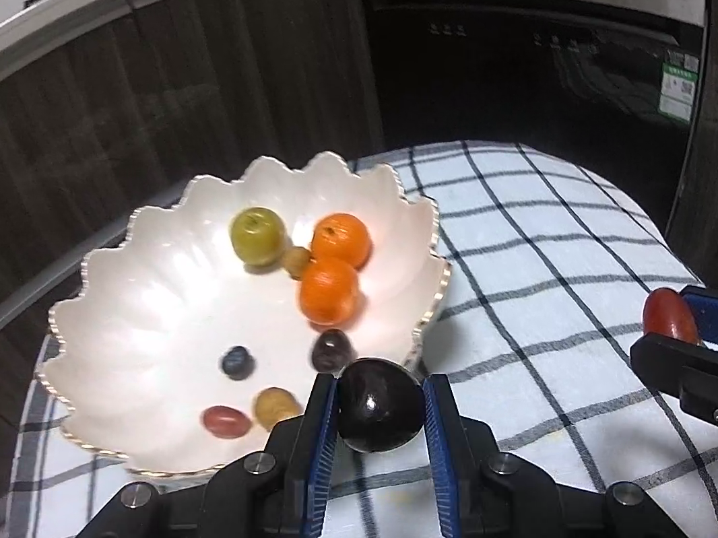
If the blueberry at pixel x=238, y=362 were pushed a little toward the left edge of the frame, would it get farther from the centre?
Yes.
Which side of the blueberry at pixel x=238, y=362, left or right as the camera sees it, would you poke so that it slides farther from the dark plum at pixel x=380, y=414?
Right.
Were this image turned on its side counterclockwise, would the dark grape at pixel x=330, y=350 be shown below or above the black oven at pixel x=534, y=73?
Below.
Trimming one side off the image so that the black oven at pixel x=534, y=73 is cut out, which side goes, the right or left?
Right.
